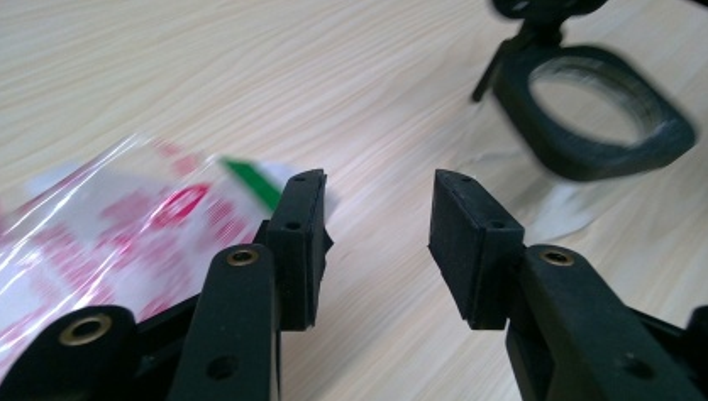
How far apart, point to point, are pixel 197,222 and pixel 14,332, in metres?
~0.075 m
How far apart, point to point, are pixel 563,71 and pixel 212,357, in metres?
~0.205 m
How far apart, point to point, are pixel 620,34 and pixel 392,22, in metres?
~0.230 m
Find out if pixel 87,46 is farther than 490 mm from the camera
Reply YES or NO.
NO
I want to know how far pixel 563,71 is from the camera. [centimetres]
~18.7 cm
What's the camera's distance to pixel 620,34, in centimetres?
~35.9 cm
